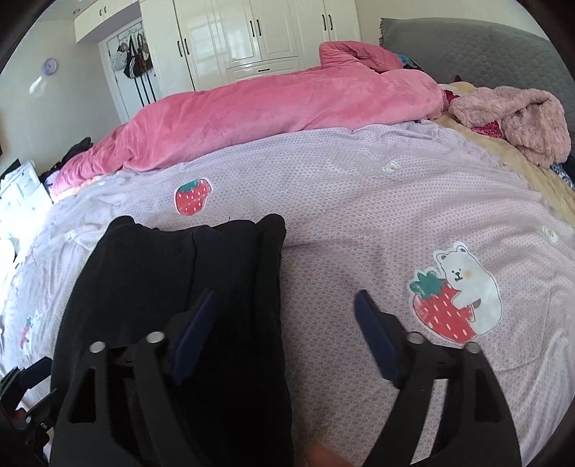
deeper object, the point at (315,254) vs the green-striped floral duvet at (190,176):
can't see any green-striped floral duvet
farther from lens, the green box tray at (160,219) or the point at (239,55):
no green box tray visible
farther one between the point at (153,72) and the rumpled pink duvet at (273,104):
the point at (153,72)
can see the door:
YES
